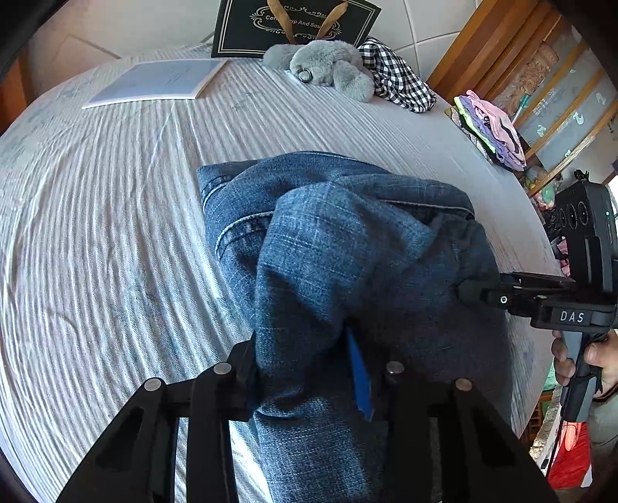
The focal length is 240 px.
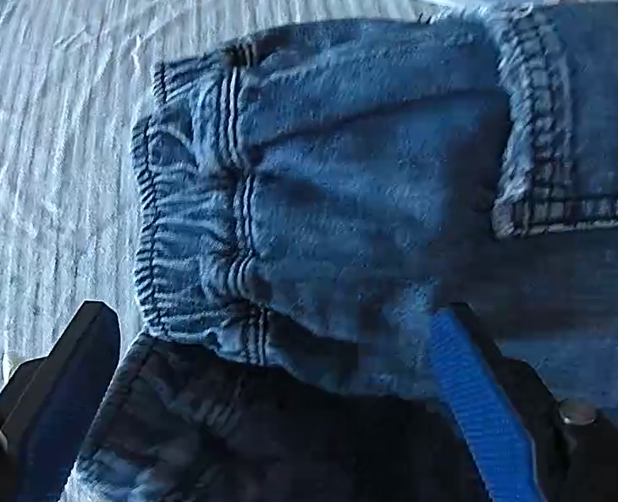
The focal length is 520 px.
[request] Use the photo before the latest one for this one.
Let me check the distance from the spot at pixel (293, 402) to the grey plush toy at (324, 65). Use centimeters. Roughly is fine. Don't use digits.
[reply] Thirty-nine centimetres.
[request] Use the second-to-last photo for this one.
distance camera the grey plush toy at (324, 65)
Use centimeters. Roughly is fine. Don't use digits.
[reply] Twenty-six centimetres.
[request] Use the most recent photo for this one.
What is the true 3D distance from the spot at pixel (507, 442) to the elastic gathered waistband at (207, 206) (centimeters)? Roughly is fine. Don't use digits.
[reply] Ten centimetres.
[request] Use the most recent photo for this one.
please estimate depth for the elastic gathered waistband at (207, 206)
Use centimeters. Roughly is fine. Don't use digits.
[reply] Fourteen centimetres.
